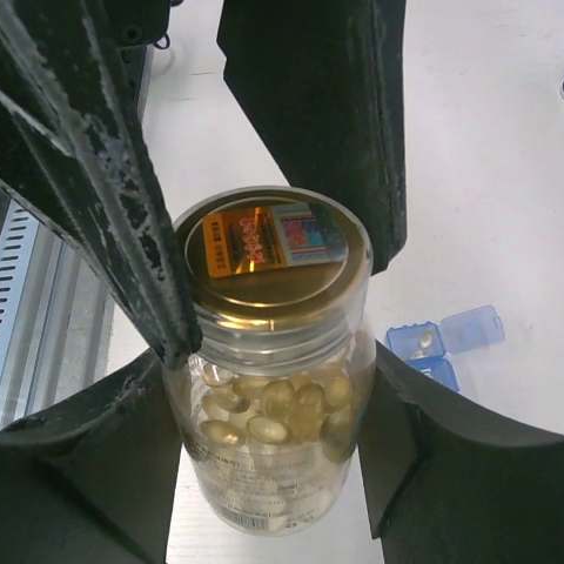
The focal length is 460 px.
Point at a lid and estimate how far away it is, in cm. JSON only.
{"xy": [280, 257], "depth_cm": 8.1}
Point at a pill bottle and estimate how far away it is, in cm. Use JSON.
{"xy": [269, 400], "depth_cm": 9.2}
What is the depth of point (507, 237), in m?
0.391
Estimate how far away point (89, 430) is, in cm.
7.1
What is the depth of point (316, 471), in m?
0.105
